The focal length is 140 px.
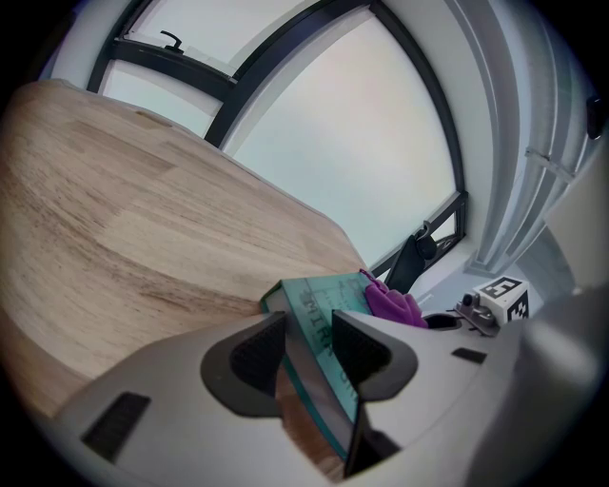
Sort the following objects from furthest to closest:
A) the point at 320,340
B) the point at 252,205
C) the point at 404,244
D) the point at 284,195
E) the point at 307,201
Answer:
the point at 307,201, the point at 404,244, the point at 284,195, the point at 252,205, the point at 320,340

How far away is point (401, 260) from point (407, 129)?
715 mm

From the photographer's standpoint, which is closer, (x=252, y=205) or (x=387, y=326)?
(x=387, y=326)

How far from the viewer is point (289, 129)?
55.5 cm

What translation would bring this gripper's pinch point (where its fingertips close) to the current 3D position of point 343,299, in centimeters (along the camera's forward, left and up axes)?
(2.9, -3.0, -0.3)

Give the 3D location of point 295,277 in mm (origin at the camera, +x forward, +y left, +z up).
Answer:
(186, 13, -45)

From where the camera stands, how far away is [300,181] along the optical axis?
726 millimetres

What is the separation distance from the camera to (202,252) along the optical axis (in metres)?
0.113

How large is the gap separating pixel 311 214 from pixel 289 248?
21.3cm

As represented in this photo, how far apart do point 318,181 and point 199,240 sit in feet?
2.375

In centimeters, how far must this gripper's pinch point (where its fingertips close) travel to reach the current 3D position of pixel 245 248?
9.9

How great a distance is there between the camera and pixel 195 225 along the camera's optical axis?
0.123 metres

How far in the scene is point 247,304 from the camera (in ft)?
0.375

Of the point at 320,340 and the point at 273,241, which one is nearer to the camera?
the point at 320,340

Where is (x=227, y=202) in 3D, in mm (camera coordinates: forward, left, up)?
(183, 108, 58)

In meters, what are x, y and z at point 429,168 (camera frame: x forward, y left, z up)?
(0.722, -0.835, 0.503)

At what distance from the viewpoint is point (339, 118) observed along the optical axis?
0.535 meters

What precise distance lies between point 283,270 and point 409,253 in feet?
2.334

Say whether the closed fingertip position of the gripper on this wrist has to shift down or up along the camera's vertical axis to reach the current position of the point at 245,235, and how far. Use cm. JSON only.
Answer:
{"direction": "up", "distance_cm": 6.3}

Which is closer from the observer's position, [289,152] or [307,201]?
[289,152]

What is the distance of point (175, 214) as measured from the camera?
112 millimetres

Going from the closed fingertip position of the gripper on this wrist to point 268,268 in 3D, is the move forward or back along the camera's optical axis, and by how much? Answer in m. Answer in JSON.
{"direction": "forward", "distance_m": 0.050}

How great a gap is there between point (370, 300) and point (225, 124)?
72.9 cm

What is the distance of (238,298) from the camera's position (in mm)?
112

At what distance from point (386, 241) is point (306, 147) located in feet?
3.123

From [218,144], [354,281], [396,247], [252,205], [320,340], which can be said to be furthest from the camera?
[396,247]

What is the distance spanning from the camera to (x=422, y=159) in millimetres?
678
